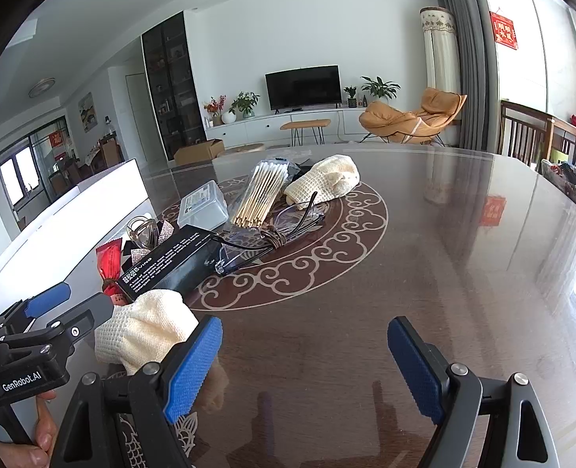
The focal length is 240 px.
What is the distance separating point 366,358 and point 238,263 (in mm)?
145

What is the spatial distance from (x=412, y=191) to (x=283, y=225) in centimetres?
19.4

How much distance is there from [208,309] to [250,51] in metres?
3.16

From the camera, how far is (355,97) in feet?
7.93

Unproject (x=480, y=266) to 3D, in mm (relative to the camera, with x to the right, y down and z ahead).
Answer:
(181, 27, 174)

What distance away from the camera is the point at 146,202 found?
47.2 cm

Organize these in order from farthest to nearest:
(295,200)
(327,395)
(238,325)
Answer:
(295,200)
(238,325)
(327,395)

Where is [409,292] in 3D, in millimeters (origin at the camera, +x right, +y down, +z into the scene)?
(96, 45, 170)

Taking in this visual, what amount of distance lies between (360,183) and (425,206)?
11.1cm

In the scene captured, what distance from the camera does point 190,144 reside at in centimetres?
311.6

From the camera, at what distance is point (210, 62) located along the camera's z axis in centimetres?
245.2

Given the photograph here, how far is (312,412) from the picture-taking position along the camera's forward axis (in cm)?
10.9

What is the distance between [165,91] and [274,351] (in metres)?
3.71

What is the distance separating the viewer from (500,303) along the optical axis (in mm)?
136

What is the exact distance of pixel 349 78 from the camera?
2307 millimetres

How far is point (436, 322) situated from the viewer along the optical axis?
0.465ft

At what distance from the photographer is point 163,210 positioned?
1.323ft

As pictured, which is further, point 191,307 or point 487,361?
point 191,307

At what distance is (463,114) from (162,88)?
148.04 inches

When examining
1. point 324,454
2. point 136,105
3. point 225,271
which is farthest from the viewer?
point 136,105

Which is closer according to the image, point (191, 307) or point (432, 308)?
point (432, 308)

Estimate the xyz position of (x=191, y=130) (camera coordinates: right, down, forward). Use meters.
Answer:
(-1.367, -1.462, 2.987)

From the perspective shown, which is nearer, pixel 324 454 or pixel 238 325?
pixel 324 454
